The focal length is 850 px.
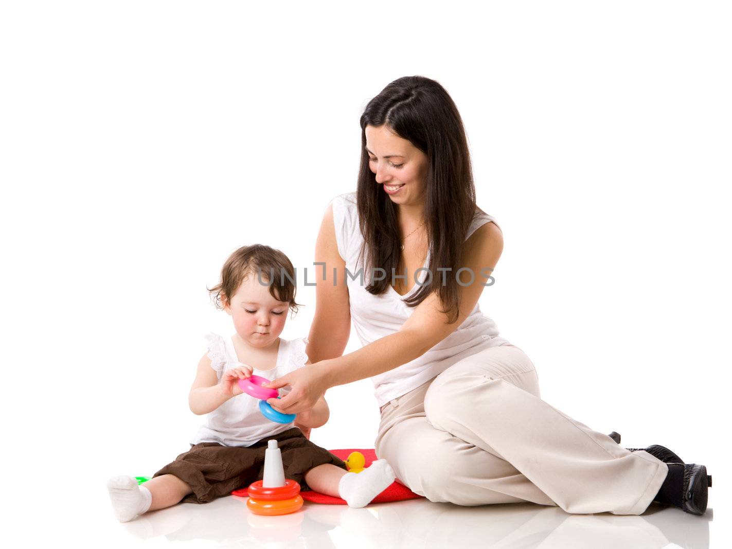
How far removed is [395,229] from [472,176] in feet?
0.99

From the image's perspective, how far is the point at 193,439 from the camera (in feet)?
8.68

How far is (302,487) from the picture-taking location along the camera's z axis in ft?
8.50

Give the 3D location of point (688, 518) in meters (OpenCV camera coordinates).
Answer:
(0.87, 0.66, 2.26)

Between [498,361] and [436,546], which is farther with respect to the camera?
[498,361]

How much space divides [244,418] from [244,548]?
575 mm

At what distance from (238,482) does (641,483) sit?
1180mm

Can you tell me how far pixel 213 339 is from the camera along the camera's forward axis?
261cm

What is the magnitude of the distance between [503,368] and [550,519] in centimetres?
46

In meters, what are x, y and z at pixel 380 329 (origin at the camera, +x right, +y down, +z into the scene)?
(0.05, 0.18, 2.71)

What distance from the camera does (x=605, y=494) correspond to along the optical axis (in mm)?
2269

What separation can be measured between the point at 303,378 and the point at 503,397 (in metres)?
0.55

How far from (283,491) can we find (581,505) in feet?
2.72

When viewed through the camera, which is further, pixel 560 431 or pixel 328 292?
pixel 328 292

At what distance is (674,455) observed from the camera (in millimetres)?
2495

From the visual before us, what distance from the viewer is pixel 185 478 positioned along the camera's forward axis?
8.16 ft

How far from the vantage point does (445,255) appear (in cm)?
253

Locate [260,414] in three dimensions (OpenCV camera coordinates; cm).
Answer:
(-33, 44, 262)

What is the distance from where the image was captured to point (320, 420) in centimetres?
261

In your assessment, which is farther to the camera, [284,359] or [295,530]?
[284,359]

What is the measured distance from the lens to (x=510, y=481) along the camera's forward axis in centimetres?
233
